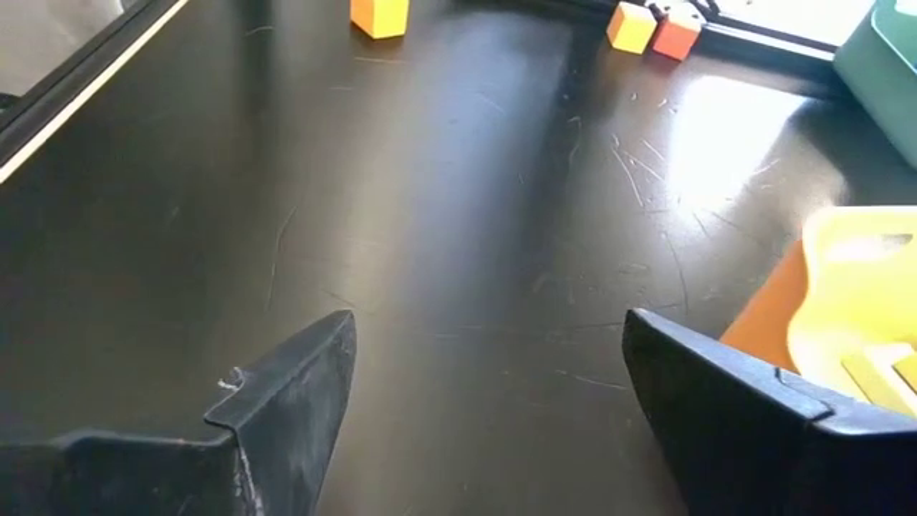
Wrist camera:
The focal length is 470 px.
Would moving right or moving left take the gripper away from the orange block at [679, 27]?
A) right
B) left
B
When the orange block at [679, 27] is moved to the orange-yellow block at [380, 20], does it go right or left in the photo?
A) right
B) left
B
Down or up in the image: which way moves the gripper toward the orange block at [679, 27]?
A) down
B) up
B
Which vertical direction in the frame moves the gripper away from the orange-yellow block at [380, 20]?
A) down
B) up
A
